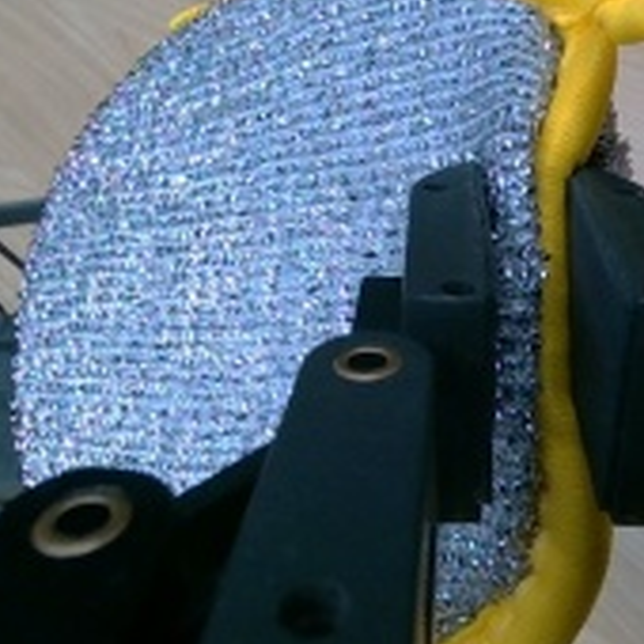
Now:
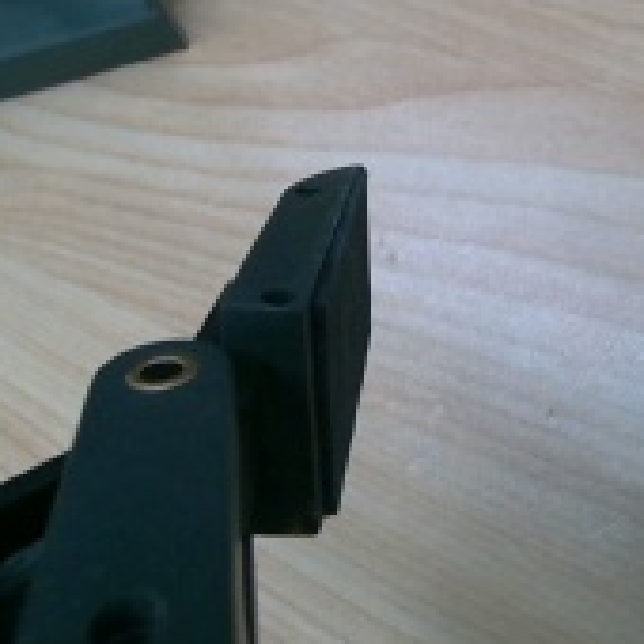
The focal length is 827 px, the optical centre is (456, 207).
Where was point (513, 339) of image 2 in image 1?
out of view
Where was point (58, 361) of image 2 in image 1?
out of view
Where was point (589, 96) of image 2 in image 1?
out of view
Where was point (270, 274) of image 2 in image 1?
on the gripper
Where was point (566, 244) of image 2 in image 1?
out of view
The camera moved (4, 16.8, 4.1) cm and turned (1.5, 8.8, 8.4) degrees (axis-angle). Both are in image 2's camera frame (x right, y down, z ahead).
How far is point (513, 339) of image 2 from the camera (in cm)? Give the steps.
Match in image 1: out of view, so can't triangulate
Depth ≈ 15.5 cm
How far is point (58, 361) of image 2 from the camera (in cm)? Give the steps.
Match in image 1: out of view, so can't triangulate
Depth ≈ 17.0 cm
